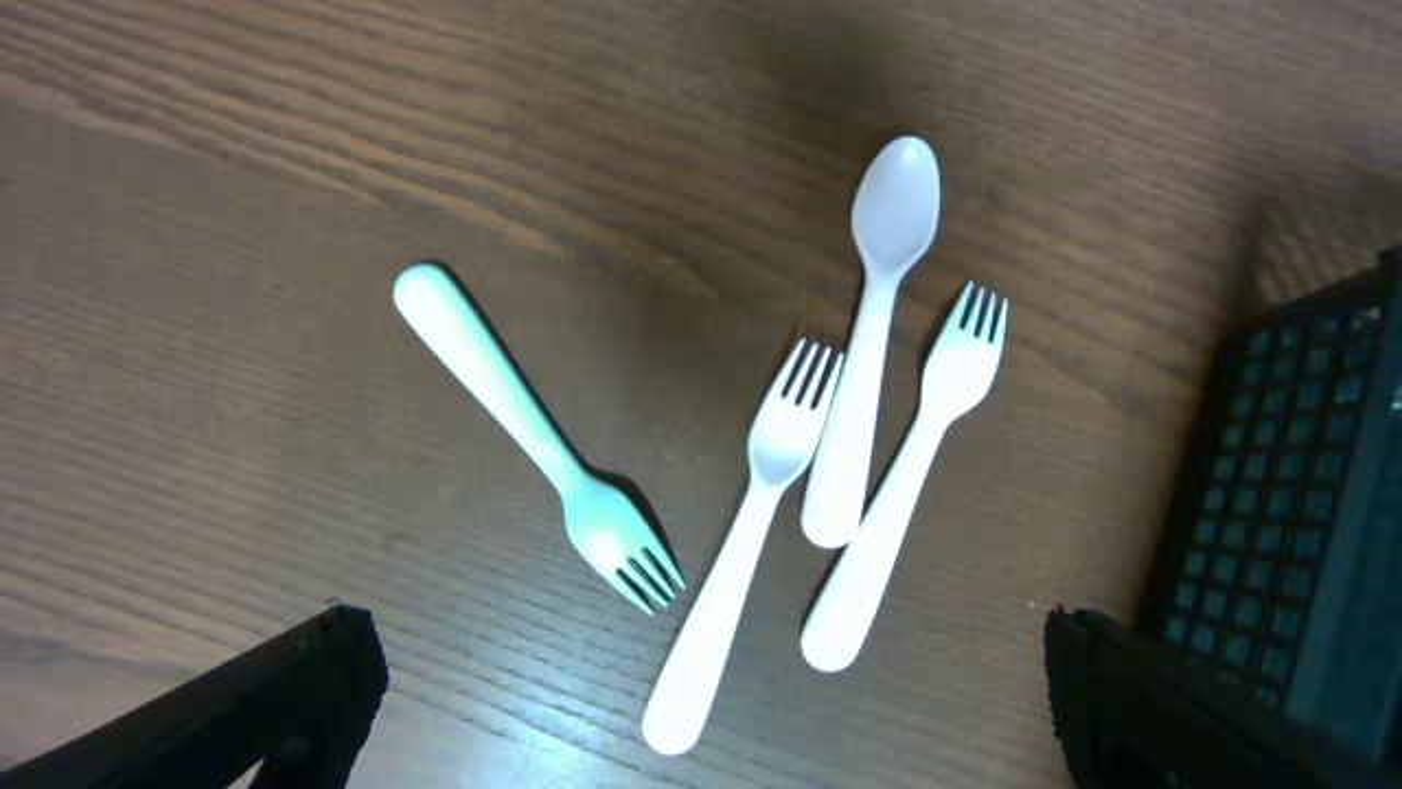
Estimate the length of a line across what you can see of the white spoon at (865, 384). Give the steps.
Real span: about 15.8 cm
Edges: (838, 547), (908, 137)
Span in pixels = sqrt((908 - 838)^2 + (547 - 137)^2) = 416 px
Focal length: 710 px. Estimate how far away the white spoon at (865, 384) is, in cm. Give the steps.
Distance = focal length * real span / span in pixels = 710 * 15.8 / 416 = 27.0 cm
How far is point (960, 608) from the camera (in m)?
0.27
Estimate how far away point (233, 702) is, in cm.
7.1
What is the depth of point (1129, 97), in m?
0.29
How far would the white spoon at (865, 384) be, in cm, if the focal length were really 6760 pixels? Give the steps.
Distance = focal length * real span / span in pixels = 6760 * 15.8 / 416 = 256.8 cm
